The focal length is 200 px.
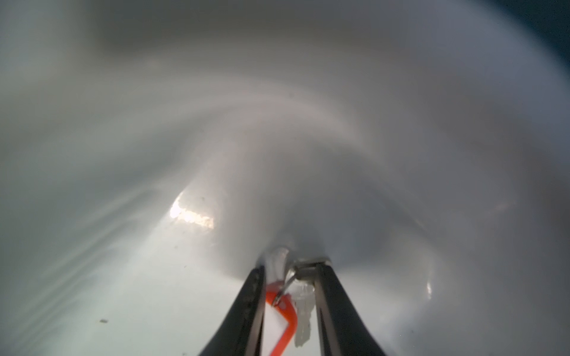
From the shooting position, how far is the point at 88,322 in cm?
9.1

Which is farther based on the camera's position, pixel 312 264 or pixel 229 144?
pixel 312 264

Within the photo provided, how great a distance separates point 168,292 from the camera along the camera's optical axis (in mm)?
91

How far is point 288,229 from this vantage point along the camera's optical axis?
0.295ft

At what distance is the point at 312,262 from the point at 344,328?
0.034m

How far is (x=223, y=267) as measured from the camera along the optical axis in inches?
3.59

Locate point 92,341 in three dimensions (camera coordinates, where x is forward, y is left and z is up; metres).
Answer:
(0.094, 0.090, -0.074)

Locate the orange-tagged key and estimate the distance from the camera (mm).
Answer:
[285,303], 93 mm

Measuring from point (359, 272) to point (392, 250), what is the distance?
2.0 centimetres

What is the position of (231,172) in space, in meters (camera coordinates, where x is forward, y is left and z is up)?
(0.079, 0.020, 0.001)

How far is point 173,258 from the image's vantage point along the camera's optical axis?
0.088 meters

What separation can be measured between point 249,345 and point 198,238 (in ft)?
0.140

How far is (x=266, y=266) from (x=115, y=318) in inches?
2.87

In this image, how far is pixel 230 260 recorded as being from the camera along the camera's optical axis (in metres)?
0.091

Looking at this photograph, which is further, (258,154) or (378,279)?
(378,279)

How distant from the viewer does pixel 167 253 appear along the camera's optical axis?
0.287 ft

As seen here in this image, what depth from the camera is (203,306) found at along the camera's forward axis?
0.095 metres

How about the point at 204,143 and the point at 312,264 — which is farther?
the point at 312,264
